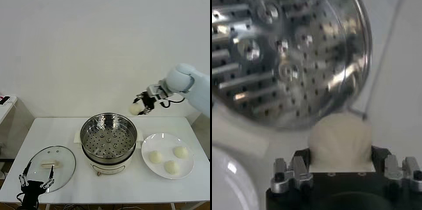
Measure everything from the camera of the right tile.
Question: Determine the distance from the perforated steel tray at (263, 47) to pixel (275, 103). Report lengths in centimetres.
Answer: 9.4 cm

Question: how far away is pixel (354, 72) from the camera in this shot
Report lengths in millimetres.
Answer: 382 mm

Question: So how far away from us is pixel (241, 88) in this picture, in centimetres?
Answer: 33.6 cm

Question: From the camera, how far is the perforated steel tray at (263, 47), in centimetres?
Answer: 35.7 cm

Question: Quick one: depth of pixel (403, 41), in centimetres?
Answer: 63.9 cm

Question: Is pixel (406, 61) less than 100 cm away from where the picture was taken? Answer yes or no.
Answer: yes

